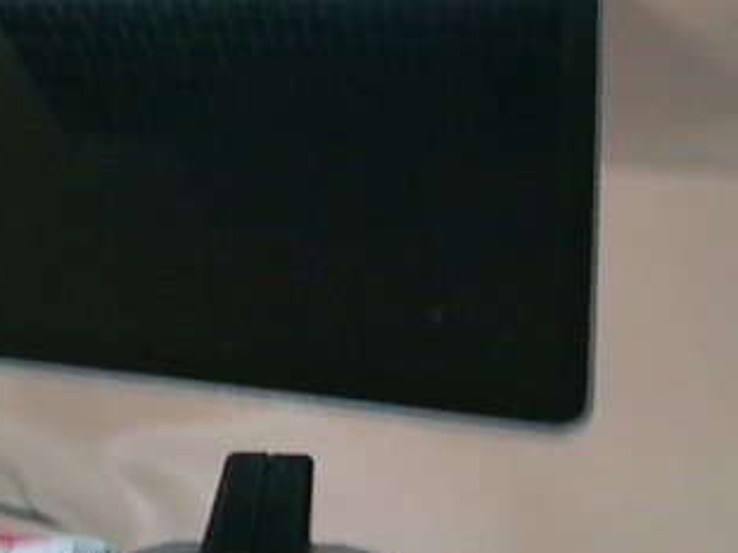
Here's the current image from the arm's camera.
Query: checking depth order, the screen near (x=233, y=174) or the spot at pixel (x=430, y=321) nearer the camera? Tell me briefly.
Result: Should be the spot at pixel (x=430, y=321).
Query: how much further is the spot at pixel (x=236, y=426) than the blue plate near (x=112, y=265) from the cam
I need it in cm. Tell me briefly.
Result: I don't see a blue plate.
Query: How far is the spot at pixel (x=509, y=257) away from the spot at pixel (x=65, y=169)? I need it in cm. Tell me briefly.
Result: Around 15.5 centimeters.
